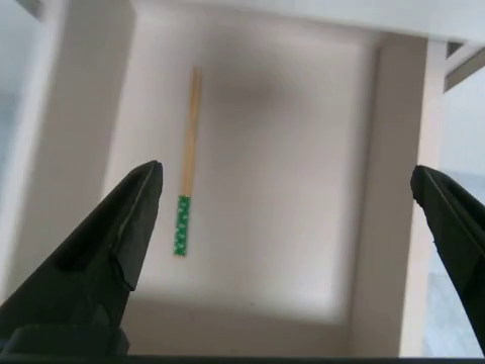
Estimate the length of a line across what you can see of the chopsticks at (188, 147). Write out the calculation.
Real size ≈ 23.9 cm
Edges: (179, 256), (196, 68)
Apparent size = √((196 - 179)² + (256 - 68)²) = 189 px
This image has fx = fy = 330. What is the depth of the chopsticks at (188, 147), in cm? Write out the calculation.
Depth = focal length × real size / apparent size = 330 × 23.9 / 189 = 41.7 cm
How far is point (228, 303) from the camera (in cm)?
40.2
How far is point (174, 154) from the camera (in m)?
0.419
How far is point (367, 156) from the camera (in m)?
0.415
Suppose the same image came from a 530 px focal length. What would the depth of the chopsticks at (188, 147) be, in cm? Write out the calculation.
Depth = focal length × real size / apparent size = 530 × 23.9 / 189 = 67.0 cm
